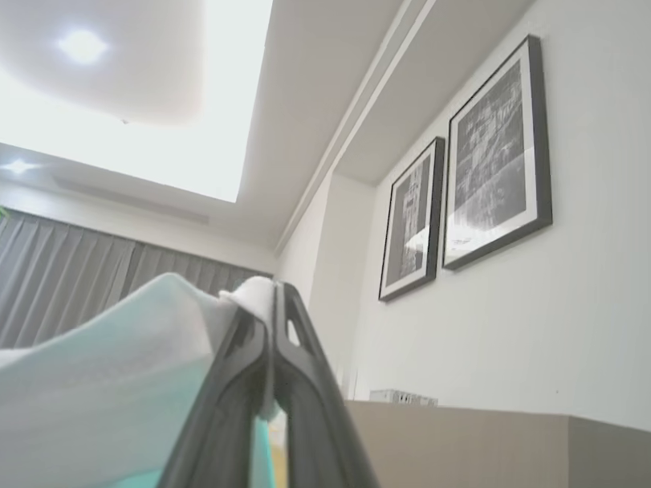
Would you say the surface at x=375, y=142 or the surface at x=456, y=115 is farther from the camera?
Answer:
The surface at x=375, y=142.
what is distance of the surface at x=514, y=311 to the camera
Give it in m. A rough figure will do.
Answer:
1.1 m.
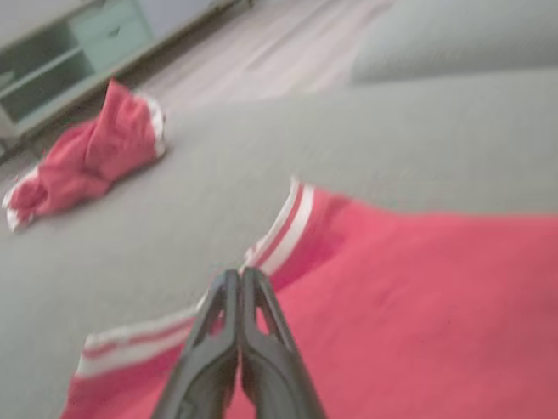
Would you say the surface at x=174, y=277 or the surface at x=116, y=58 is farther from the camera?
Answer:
The surface at x=116, y=58.
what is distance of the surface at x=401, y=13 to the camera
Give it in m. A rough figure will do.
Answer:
0.7 m.
